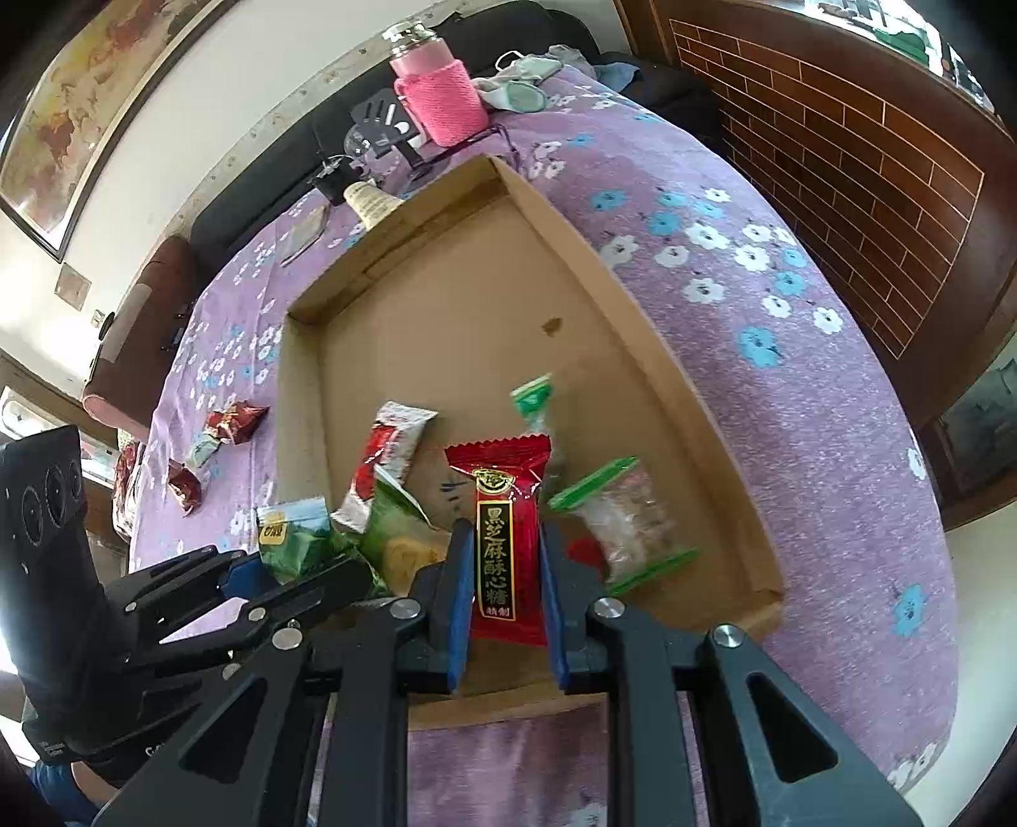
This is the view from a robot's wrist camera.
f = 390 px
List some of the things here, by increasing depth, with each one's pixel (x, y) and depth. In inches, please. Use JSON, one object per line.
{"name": "green clear snack packet", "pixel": [296, 539], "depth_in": 5.1}
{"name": "green snack packet", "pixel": [679, 559], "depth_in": 5.1}
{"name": "green clear snack packet", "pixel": [617, 502], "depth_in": 5.4}
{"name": "green clear snack packet", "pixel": [398, 539], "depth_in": 6.4}
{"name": "green clear snack packet", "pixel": [532, 399], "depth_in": 6.6}
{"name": "green snack packet", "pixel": [531, 399], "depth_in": 6.6}
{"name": "cardboard box", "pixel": [475, 289], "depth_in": 9.1}

